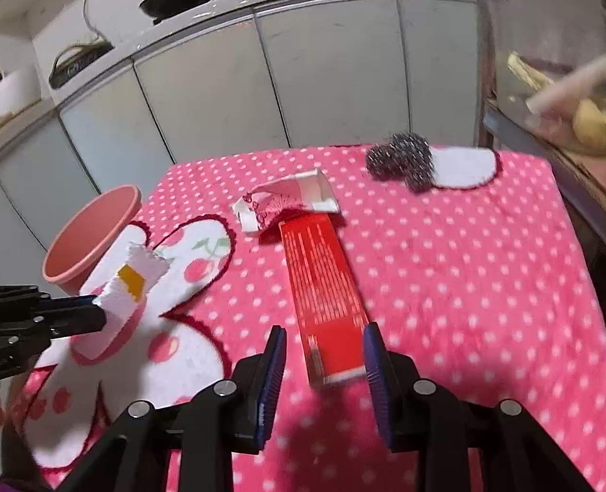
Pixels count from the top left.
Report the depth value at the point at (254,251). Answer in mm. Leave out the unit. 260
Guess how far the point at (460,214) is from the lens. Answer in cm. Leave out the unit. 23.5
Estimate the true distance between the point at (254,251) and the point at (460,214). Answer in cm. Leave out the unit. 18.8
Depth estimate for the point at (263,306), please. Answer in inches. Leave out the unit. 8.5
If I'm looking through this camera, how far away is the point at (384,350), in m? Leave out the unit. 0.097
